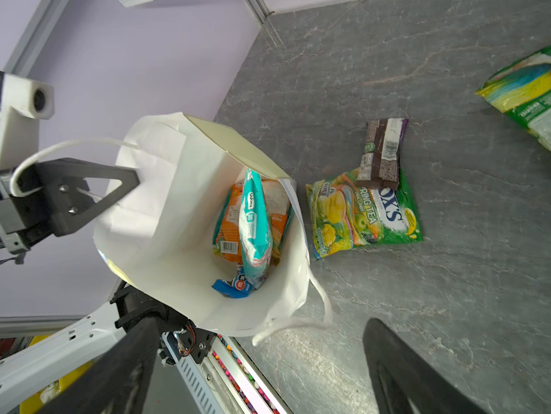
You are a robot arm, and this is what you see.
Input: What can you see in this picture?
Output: There is an open white bag with colourful packets inside, more packets lying outside it, and parts of robot arms and grippers.
Input: Next: the teal packet located at [255, 222] or the orange packet located at [229, 222], which is closer to the camera? Format: JSON
Output: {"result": "teal packet"}
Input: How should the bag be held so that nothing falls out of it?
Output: Grip it firmly by its handles and keep the opening facing up.
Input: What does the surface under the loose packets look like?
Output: It is a flat grey surface with a marbled, stone-like pattern.
Input: Depth of the dark brown bar located at [384, 150] from the viewer? In cm, please. Format: JSON
Output: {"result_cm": 36.5}
